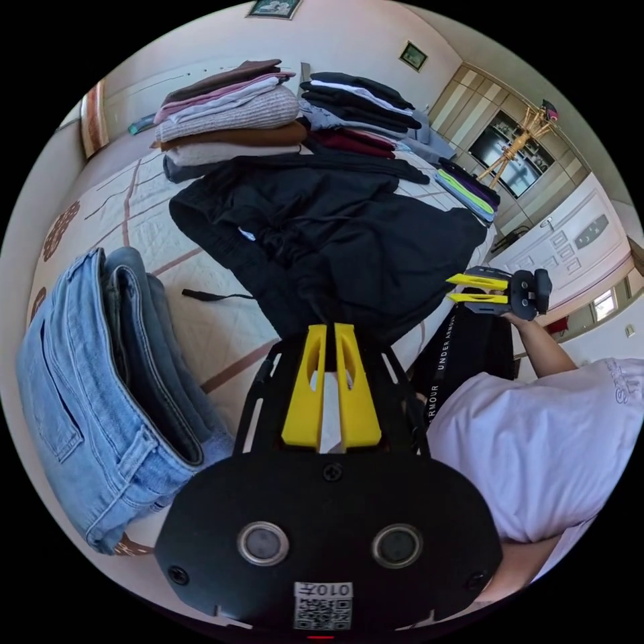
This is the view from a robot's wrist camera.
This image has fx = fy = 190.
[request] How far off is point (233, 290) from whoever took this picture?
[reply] It's 28.4 cm away.
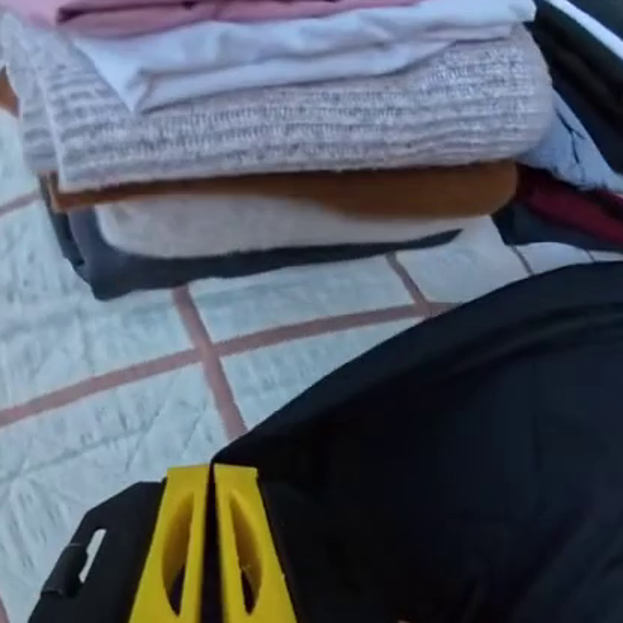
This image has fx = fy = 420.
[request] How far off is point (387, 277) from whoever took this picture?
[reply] It's 45.7 cm away.
